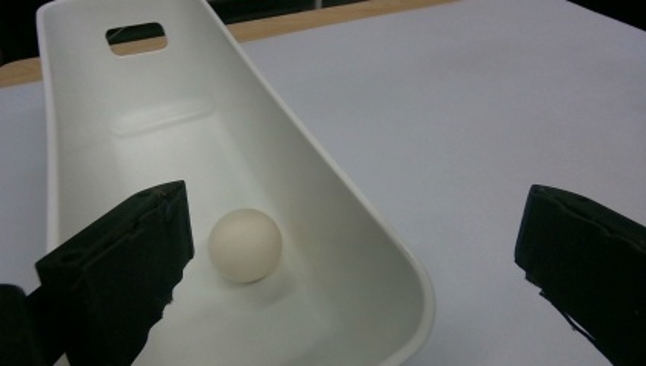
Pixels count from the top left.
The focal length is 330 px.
Question: need width of the smooth off-white ball
Reply in plain English.
Answer: About 3.8 centimeters, judging by the image.

Question: What's the straight distance from the white tray at pixel (x=166, y=115) over to the smooth off-white ball at pixel (x=246, y=240)? Reply in plain English.
Answer: It comes to 17.1 centimeters.

Question: Estimate how far from the lens the white tray is. Reply in plain English.
Answer: About 28.5 centimeters.

